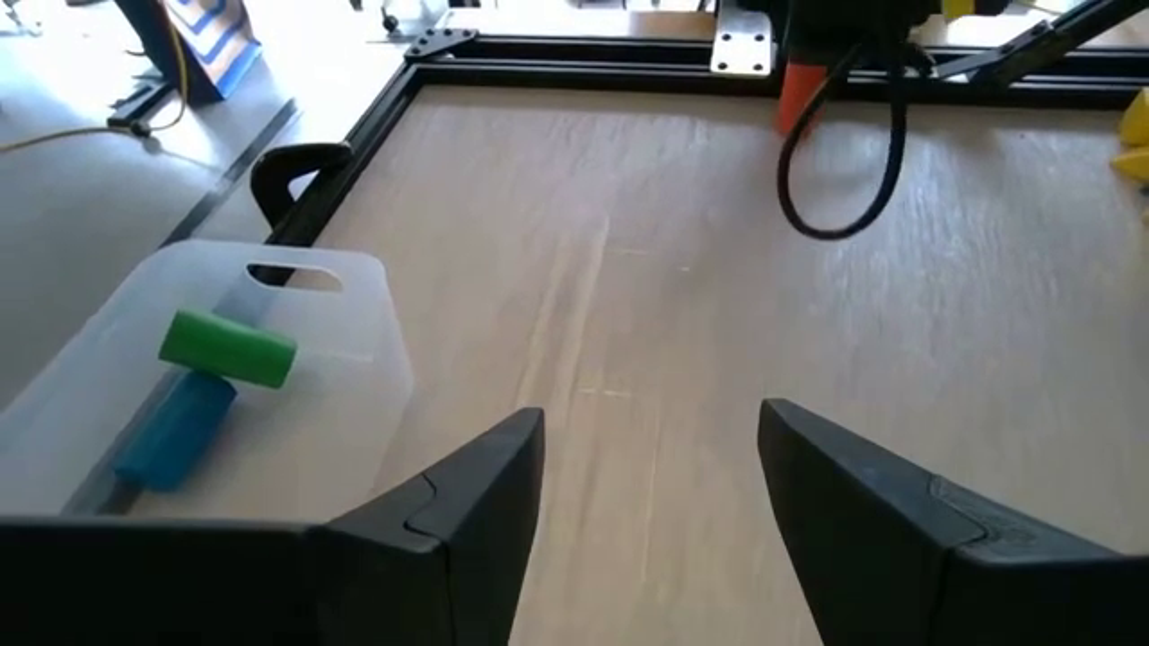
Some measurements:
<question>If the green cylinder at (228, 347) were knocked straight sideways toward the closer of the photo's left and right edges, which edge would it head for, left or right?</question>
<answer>Left</answer>
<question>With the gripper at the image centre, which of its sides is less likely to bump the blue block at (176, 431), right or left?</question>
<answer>Right</answer>
